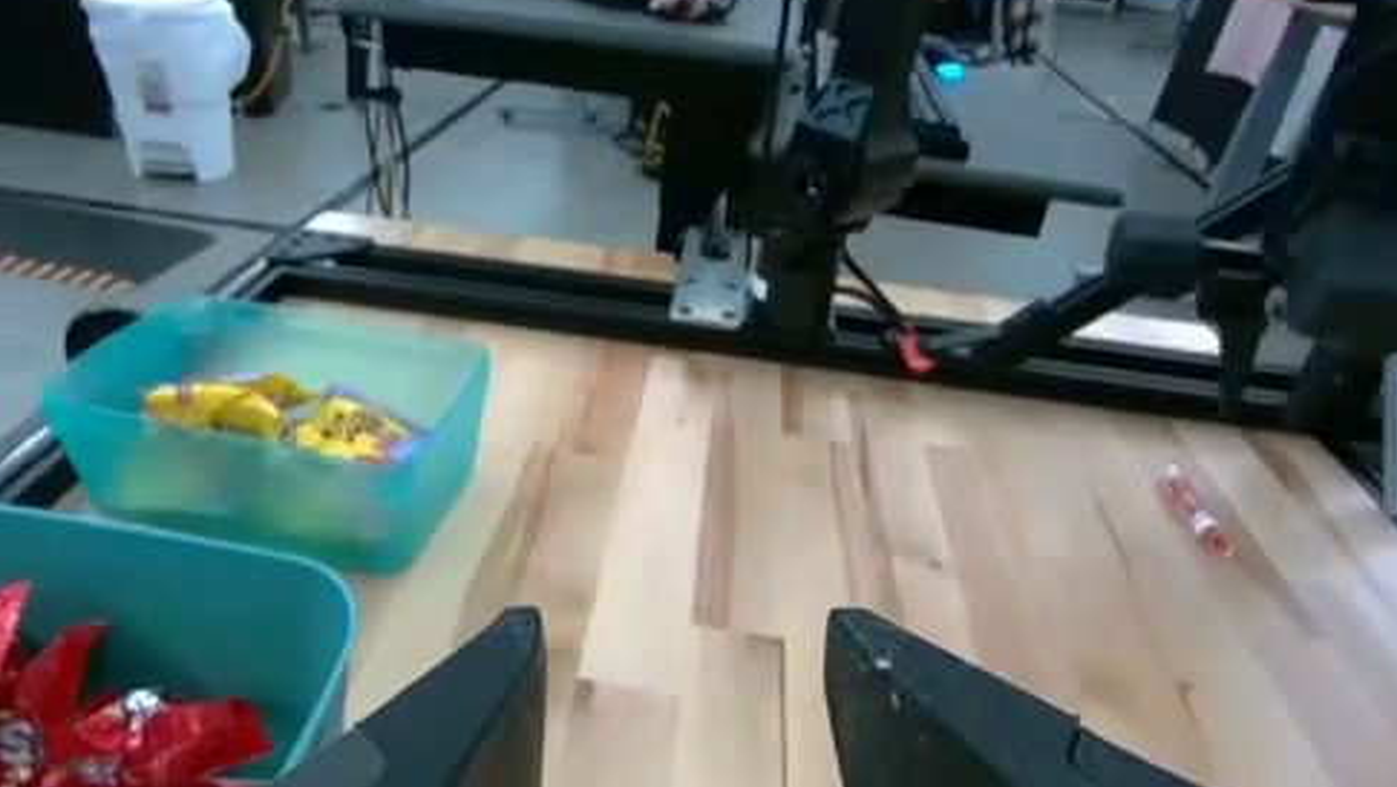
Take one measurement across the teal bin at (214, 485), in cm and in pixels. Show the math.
Physical size ≈ 19.7 cm
Edge pixels: (46, 386), (470, 468)
Size in the image = √((470 - 46)² + (468 - 386)²) = 432 px
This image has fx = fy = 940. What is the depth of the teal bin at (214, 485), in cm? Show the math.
Distance = focal length · physical size / size in the image = 940 · 19.7 / 432 = 42.9 cm
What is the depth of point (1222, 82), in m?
3.65
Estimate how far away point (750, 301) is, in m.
0.67
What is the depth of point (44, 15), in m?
3.44
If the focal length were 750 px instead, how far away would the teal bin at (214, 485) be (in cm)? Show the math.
Distance = focal length · physical size / size in the image = 750 · 19.7 / 432 = 34.2 cm
